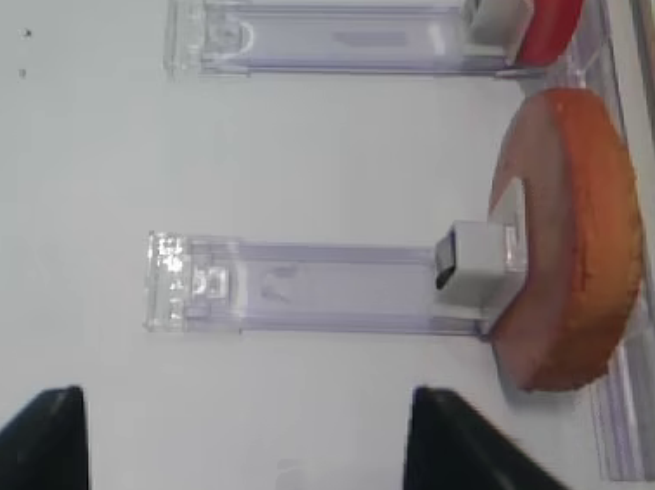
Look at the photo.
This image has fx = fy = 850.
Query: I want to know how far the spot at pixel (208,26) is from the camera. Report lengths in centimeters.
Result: The camera is 36.7 centimeters from the spot at pixel (208,26).
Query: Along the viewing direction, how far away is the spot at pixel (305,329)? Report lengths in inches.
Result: About 12.5 inches from the camera.
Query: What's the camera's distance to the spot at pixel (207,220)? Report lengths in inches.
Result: Roughly 13.1 inches.
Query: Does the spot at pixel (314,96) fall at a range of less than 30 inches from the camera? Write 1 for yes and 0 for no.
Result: 1
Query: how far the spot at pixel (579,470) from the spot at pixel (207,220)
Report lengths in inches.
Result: Just about 6.4 inches.
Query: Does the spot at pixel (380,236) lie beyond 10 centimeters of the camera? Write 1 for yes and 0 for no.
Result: 1
